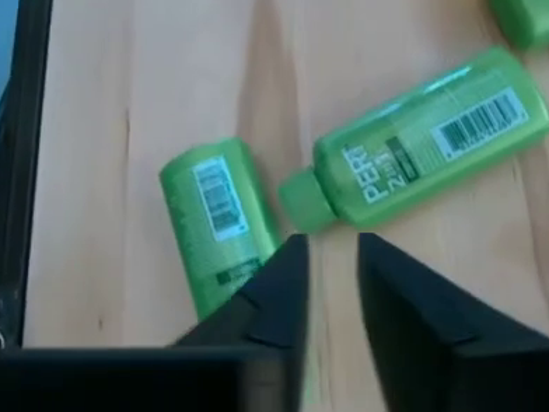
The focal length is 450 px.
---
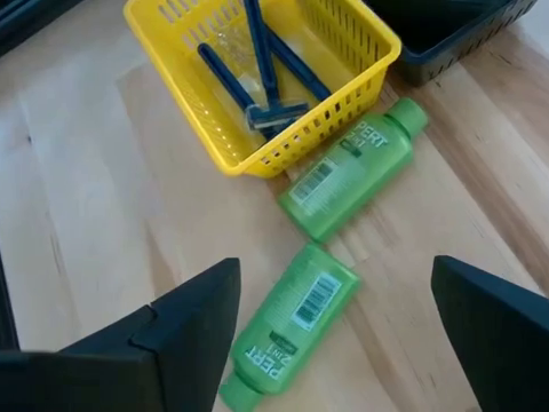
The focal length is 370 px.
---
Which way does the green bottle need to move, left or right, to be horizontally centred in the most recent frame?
left
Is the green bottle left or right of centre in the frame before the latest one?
right
